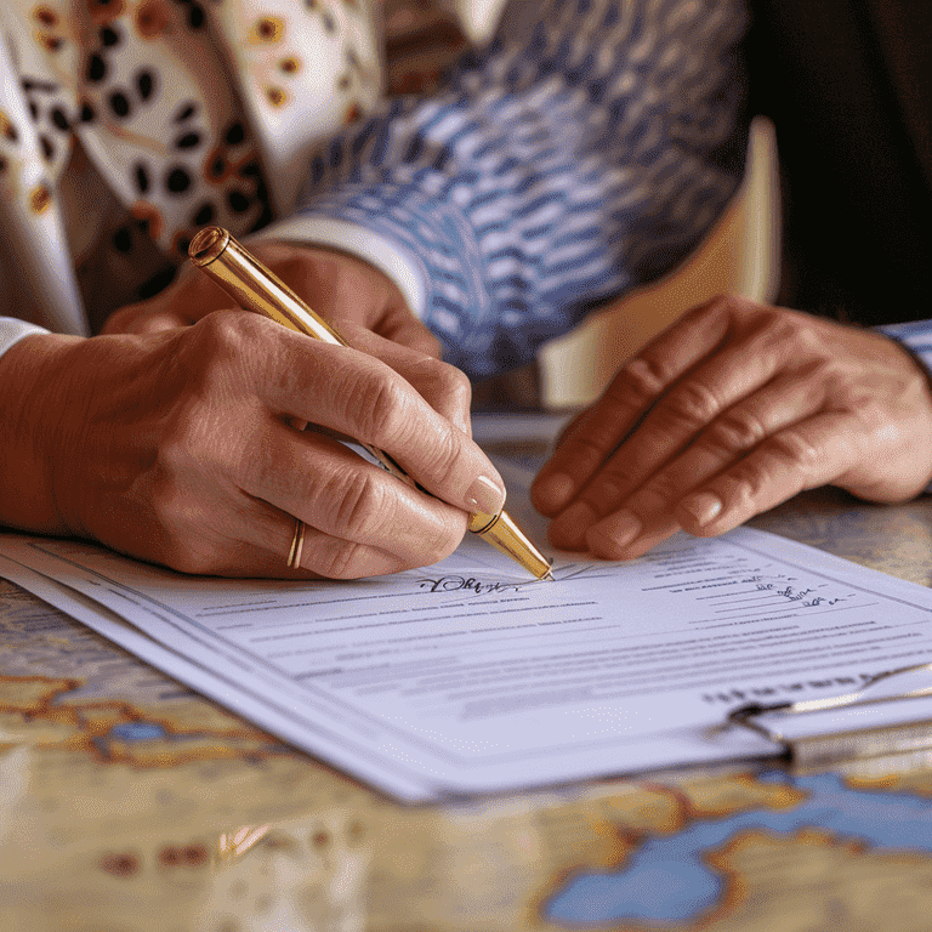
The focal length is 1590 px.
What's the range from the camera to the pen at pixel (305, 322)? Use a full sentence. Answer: From the viewpoint of this photo, the pen at pixel (305, 322) is 40.8 centimetres away.
